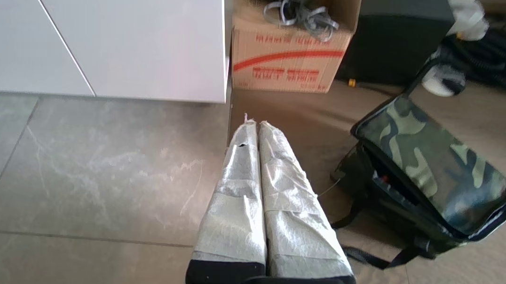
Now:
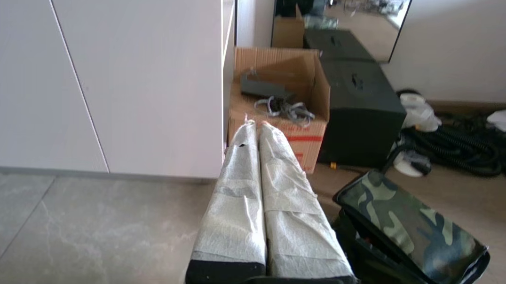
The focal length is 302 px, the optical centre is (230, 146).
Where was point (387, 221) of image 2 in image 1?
[411, 159]
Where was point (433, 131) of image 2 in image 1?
[478, 39]
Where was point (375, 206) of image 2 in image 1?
[399, 141]
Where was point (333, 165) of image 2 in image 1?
[351, 82]
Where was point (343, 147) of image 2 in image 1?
[367, 62]
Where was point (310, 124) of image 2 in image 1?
[332, 37]
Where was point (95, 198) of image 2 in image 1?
[85, 123]
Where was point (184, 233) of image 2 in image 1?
[184, 162]
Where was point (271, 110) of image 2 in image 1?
[284, 17]
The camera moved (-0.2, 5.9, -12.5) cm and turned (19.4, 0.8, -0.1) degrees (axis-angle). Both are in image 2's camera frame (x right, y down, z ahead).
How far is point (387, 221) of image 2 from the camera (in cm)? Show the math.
Match in image 1: (411, 159)
Lens distortion: small
With the camera's turn undone = (411, 159) rotated by (-19.4, -0.8, 0.1) degrees = (419, 267)
Disparity in y = 267 - 221 = 46 px
Pixels from centre = 267 - 146 = 121 px
Depth = (focal length * move down - pixels from centre * move ahead) / disparity = (302 * 5.9 - 121 * (-12.5)) / 46 = (1781.8 - (-1512.5)) / 46 = 3294.3 / 46 = 71.6 cm
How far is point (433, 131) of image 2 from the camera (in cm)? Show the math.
Match in image 1: (478, 39)
Lens distortion: small
With the camera's turn undone = (478, 39) rotated by (-19.4, -0.8, 0.1) degrees = (457, 146)
Disparity in x = 457 - 433 = 24 px
Pixels from centre = 457 - 230 = 227 px
Depth = (focal length * move right - pixels from centre * move ahead) / disparity = (302 * (-0.2) - 227 * (-12.5)) / 24 = (-60.4 - (-2837.5)) / 24 = 2777.1 / 24 = 115.7 cm
